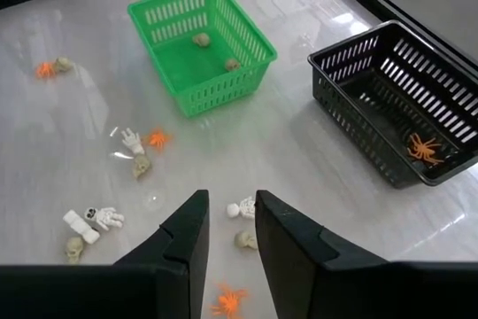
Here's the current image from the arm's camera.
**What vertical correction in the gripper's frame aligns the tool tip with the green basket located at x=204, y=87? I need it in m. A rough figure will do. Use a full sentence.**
The TCP, moving up or down in gripper coordinates to center on the green basket located at x=204, y=87, needs to go 0.02 m up.

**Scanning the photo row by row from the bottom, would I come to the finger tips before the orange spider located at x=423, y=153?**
Yes.

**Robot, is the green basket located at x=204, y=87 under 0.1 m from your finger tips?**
no

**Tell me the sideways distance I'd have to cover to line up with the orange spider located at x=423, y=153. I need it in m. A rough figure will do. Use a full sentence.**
The lateral move that lines the hand up with the orange spider located at x=423, y=153 is 0.19 m right.

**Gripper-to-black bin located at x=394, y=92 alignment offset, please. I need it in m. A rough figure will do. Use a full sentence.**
To line the gripper up with the black bin located at x=394, y=92, it should move 0.19 m right and 0.01 m up.

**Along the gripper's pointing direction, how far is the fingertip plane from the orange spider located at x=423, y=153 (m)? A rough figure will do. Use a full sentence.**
The gripper's remaining advance to be level with the orange spider located at x=423, y=153 is 0.16 m.

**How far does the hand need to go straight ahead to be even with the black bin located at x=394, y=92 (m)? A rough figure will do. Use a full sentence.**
The forward distance from the fingertips along the gripper's pointing direction to the black bin located at x=394, y=92 is 0.22 m.

